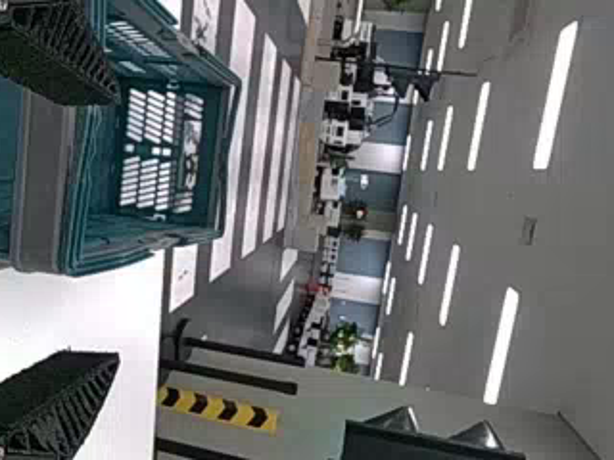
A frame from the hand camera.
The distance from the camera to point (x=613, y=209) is 2.83 m.
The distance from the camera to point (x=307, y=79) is 6.35 m.
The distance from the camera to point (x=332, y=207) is 11.32 m.
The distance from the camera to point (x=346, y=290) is 13.52 m.
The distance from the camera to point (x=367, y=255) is 13.28 m.
